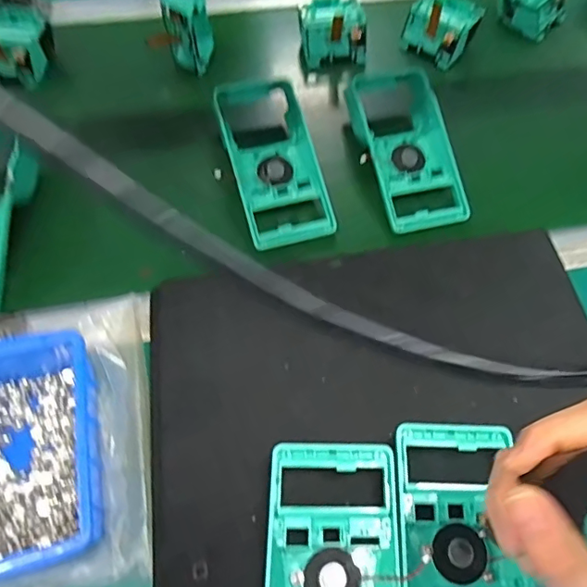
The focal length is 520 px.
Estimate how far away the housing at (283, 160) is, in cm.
50.9
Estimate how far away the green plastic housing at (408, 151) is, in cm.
52.7
